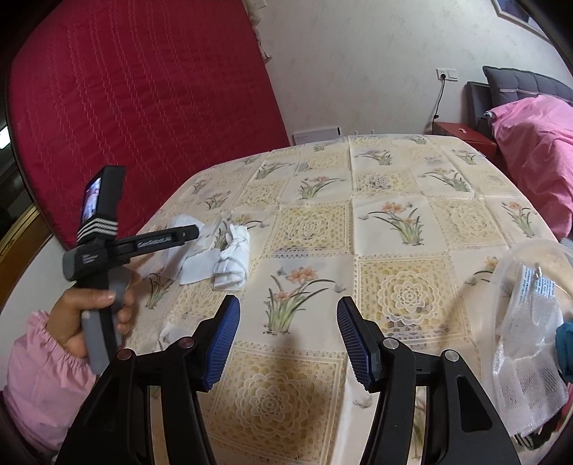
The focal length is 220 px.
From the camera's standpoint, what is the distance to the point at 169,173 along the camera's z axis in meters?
0.73

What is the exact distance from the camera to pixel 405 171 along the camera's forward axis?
1.006 feet

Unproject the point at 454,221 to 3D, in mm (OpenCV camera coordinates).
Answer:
(197, -25, 205)

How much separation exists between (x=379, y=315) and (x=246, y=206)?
0.26 meters

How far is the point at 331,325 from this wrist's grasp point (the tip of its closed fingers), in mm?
61

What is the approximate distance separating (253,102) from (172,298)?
1413 mm

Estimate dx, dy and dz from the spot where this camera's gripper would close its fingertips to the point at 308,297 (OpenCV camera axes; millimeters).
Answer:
(18, 13, 67)

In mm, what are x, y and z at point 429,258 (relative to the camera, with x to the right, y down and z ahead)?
(140, 16, 184)

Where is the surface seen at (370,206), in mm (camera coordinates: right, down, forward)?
(105, -46, 265)

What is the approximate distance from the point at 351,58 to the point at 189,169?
1371mm

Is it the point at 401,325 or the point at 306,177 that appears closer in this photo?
the point at 401,325

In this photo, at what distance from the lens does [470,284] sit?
0.15m

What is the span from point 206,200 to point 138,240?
0.26 meters

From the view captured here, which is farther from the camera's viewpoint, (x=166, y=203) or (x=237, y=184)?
(x=166, y=203)

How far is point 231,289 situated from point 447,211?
0.895 feet

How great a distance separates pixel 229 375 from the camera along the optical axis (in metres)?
0.15

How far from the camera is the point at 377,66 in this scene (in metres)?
1.10

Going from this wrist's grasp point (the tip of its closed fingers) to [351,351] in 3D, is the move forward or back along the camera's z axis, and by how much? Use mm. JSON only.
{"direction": "back", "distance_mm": 41}

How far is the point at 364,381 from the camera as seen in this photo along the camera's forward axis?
0.07m

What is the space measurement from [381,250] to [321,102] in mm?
1665

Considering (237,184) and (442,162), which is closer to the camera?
(442,162)

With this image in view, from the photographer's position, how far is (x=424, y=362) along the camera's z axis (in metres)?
0.07

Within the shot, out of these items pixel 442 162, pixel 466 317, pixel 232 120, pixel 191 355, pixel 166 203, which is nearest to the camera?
pixel 191 355

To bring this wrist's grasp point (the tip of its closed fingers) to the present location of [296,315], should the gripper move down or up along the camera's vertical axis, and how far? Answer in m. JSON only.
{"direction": "down", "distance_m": 0.027}

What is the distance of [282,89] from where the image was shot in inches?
57.43

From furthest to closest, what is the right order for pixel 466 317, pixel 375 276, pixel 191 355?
pixel 375 276
pixel 466 317
pixel 191 355

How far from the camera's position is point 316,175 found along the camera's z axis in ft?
1.20
